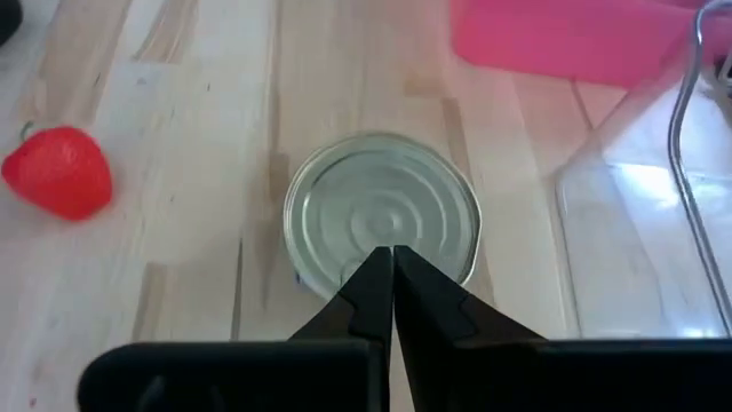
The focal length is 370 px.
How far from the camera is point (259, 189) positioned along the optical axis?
0.204m

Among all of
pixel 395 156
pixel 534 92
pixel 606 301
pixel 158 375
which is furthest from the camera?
pixel 534 92

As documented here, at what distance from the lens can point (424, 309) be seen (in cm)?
7.1

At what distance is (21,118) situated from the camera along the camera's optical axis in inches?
8.04

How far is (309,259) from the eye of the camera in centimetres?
15.0

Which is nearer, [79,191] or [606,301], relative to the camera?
[79,191]

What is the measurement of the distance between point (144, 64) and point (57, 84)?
4.8cm

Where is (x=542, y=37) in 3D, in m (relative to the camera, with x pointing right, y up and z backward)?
(0.114, 0.105, -0.236)

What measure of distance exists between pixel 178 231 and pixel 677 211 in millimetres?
295

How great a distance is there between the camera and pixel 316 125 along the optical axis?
0.743ft

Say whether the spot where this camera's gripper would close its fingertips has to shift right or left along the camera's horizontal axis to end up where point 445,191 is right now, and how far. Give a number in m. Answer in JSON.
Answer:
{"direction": "right", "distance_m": 0.024}

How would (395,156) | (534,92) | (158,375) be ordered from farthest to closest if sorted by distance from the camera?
(534,92), (395,156), (158,375)

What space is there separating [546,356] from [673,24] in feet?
0.895

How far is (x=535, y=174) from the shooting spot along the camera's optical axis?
23.1cm

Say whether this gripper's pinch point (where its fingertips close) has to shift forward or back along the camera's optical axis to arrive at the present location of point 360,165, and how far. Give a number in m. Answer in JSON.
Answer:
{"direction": "forward", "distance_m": 0.054}

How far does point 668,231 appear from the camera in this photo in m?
0.224

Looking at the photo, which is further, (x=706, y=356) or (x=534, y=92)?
(x=534, y=92)

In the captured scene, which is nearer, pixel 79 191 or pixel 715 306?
pixel 79 191

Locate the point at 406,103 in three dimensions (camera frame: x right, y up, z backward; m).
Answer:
(0.028, 0.064, -0.242)

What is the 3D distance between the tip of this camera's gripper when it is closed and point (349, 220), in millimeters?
54

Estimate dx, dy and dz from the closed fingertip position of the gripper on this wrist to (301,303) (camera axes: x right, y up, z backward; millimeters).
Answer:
(-41, -31, -72)

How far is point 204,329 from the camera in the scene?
0.563 ft

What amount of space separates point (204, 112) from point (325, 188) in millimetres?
109

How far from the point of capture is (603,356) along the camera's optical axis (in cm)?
3.4

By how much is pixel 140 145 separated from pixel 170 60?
0.213ft

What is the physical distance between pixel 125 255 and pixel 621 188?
0.943 feet

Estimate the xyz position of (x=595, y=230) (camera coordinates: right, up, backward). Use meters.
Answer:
(0.137, -0.017, -0.219)
